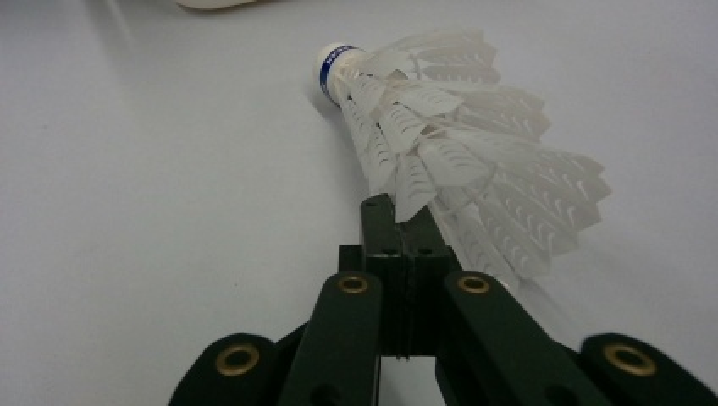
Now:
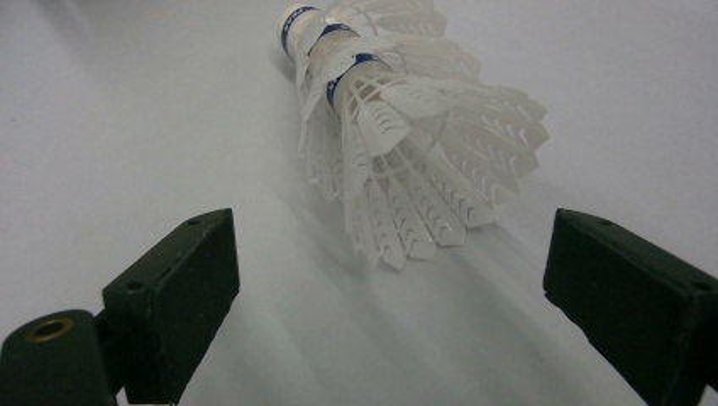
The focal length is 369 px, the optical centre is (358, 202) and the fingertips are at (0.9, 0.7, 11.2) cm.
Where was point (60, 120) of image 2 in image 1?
[88, 132]
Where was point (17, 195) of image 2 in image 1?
[32, 201]
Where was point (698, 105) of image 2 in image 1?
out of view
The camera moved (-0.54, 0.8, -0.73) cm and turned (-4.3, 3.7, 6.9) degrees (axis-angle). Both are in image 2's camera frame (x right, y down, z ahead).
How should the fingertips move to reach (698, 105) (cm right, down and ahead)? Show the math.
Same point in image 1: out of view, so can't triangulate
Depth by eye ≈ 17.3 cm
Right of the camera ≈ 16.1 cm
Down from the camera ≈ -4.6 cm
From the fingertips = (right, down, depth) - fingertips = (16.1, -4.6, 17.3) - (0.9, 0.7, 11.2) = (15.2, -5.3, 6.1) cm
Would closing now pinch that exact spot? no
